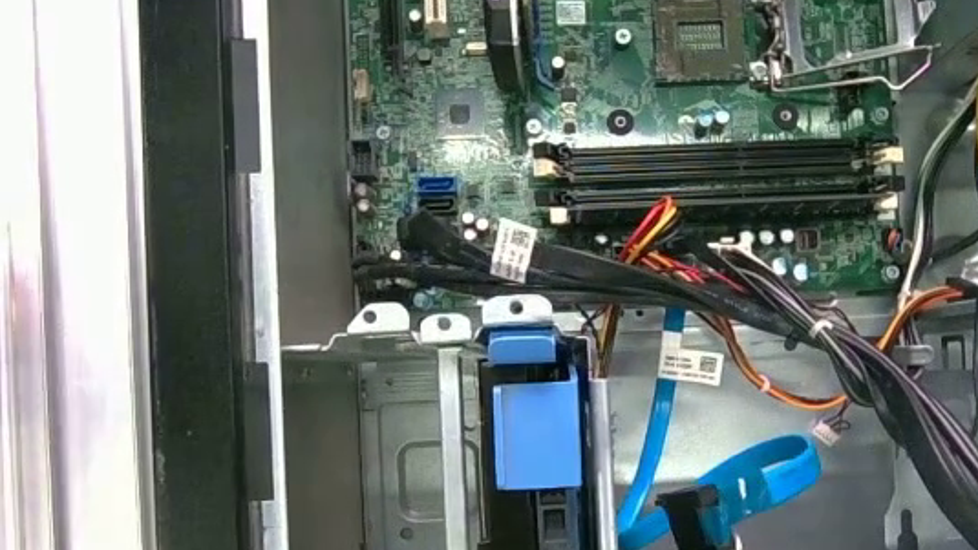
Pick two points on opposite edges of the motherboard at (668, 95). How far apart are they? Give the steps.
Actual size ≈ 24.3 cm
Endpoints: (350, 95), (892, 95)
Size in pixels = 892 − 350 = 542 px
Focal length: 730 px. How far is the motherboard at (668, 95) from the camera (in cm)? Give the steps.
Depth = focal length × actual size ÷ size in pixels = 730 × 24.3 ÷ 542 = 32.7 cm
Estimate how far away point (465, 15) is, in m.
0.323
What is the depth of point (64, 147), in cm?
33.6
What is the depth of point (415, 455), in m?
0.333
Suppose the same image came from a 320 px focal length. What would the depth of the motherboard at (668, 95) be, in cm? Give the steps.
Depth = focal length × actual size ÷ size in pixels = 320 × 24.3 ÷ 542 = 14.3 cm
